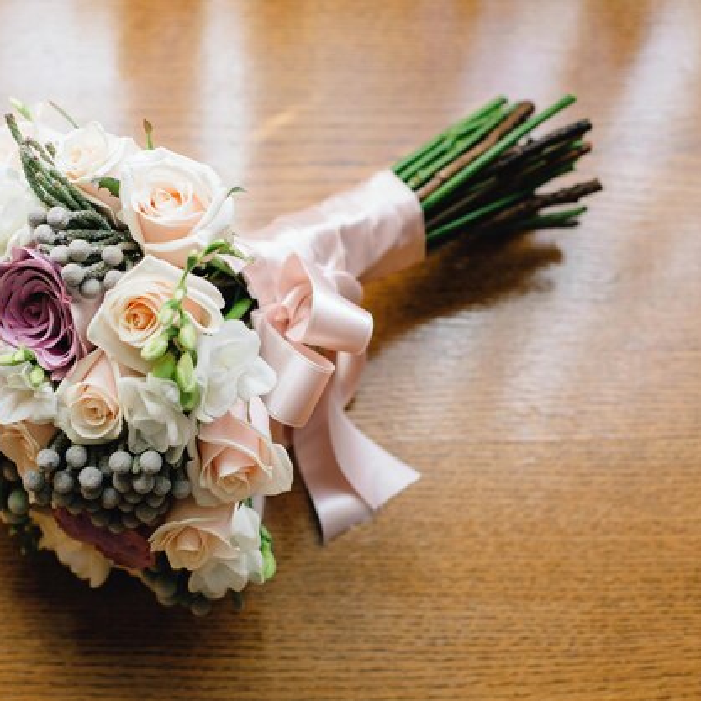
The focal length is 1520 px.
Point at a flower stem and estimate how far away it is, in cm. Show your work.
Position in the image: (493, 153)
Opposite edges: (422, 205), (574, 96)
Apparent size = sqrt((574 - 422)^2 + (205 - 96)^2) = 187 px
True size: about 9.7 cm
Distance = focal length * true size / apparent size = 1520 * 9.7 / 187 = 78.8 cm
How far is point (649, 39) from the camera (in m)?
0.881
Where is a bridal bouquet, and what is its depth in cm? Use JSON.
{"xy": [184, 335], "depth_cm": 58.8}
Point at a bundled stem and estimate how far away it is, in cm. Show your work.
Position in the image: (498, 172)
Opposite edges: (414, 190), (590, 148)
Apparent size = sqrt((590 - 414)^2 + (190 - 148)^2) = 181 px
True size: about 9.6 cm
Distance = focal length * true size / apparent size = 1520 * 9.6 / 181 = 80.6 cm
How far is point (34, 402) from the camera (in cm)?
60.6
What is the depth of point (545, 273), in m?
0.811
